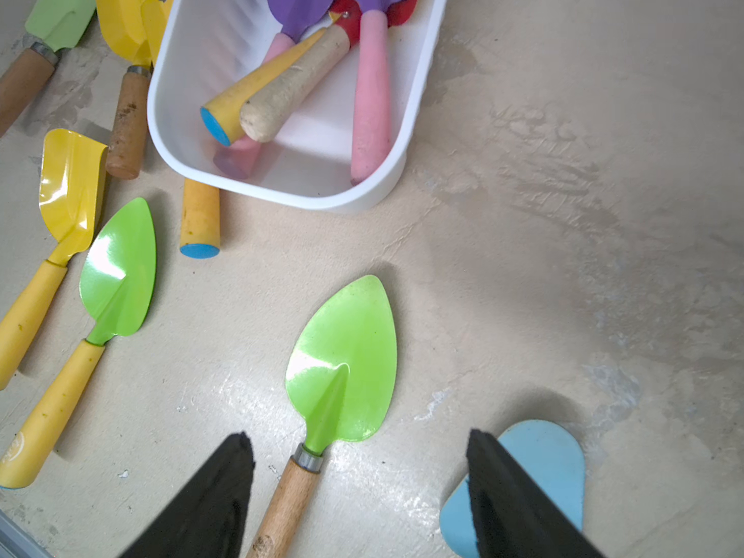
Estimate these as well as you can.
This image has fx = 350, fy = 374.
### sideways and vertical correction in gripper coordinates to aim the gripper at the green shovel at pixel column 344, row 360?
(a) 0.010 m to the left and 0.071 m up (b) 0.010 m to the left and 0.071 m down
b

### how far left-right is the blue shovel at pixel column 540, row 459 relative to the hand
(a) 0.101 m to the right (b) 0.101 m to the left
a

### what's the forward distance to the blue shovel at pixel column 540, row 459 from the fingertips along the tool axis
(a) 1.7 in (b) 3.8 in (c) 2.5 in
c

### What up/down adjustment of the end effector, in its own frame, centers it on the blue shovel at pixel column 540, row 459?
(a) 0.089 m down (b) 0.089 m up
a

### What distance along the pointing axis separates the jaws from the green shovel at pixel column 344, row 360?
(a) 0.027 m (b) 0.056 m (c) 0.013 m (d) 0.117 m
d

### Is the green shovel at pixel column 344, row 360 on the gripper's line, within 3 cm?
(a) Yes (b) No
b

